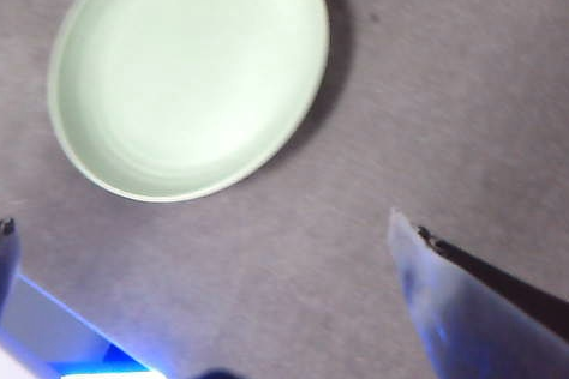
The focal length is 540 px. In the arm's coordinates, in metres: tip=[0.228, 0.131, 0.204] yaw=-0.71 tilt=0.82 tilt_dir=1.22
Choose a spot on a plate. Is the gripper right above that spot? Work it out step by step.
Plate: at (189, 59)
Where the gripper would land: (328, 298)
Gap right in the picture ≈ -0.084 m
Gap up in the picture ≈ 0.162 m
Picture right, in the arm's axes = (cos(yaw), sin(yaw)) = (cos(-0.71), sin(-0.71)) = (0.758, -0.652)
Picture up, in the arm's axes = (-sin(yaw), cos(yaw)) = (0.652, 0.758)
Move = gap right · picture right + gap up · picture up = -0.084 · (0.758, -0.652) + 0.162 · (0.652, 0.758) = (0.042, 0.178) m
Goal = tip + move = (0.228, 0.131) + (0.042, 0.178) = (0.270, 0.309) m
Distance to move = √(0.042² + 0.178²) = 0.183 m
Lined up (within 0.02 m)? 0.183 ≥ 0.02, so no
